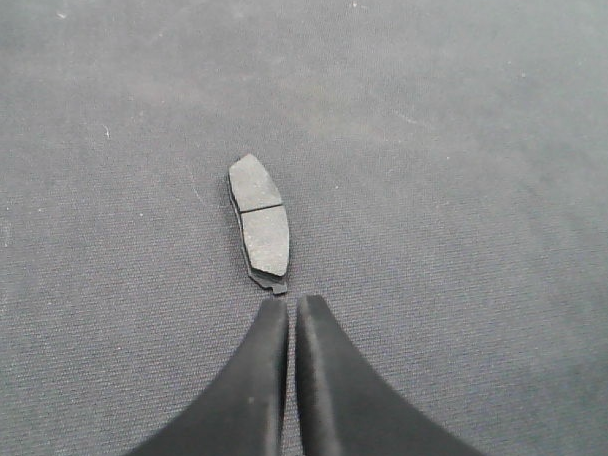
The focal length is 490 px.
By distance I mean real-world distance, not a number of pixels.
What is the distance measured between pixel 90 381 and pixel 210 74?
0.263 m

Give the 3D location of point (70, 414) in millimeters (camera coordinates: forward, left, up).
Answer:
(285, 133, -106)

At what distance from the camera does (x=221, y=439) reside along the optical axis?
0.064 m

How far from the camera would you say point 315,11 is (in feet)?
1.597

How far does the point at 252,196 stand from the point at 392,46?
0.229m

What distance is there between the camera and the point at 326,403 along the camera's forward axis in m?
0.076

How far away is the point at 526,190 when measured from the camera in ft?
1.356

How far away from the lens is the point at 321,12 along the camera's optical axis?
0.487 m

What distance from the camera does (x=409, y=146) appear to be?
41.9 cm

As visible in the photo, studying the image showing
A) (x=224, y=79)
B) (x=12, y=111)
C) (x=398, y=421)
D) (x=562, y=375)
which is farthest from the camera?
(x=224, y=79)

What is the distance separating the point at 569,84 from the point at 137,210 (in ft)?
1.372

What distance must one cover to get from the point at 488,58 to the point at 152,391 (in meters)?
0.423

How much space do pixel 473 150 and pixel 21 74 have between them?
37.9 centimetres

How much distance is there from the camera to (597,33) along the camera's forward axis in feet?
1.753

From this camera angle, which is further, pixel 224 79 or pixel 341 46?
pixel 341 46

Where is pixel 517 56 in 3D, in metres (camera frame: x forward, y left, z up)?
(0.496, -0.212, 0.171)

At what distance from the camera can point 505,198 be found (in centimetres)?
40.6

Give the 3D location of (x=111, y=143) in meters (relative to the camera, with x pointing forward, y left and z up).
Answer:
(0.376, 0.148, 0.065)

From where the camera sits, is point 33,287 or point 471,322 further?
point 471,322

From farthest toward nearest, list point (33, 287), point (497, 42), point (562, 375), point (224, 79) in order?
point (497, 42) → point (224, 79) → point (562, 375) → point (33, 287)

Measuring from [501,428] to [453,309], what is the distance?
0.255 ft

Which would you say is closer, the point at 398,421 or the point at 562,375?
the point at 398,421

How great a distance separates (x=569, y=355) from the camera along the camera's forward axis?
350 mm
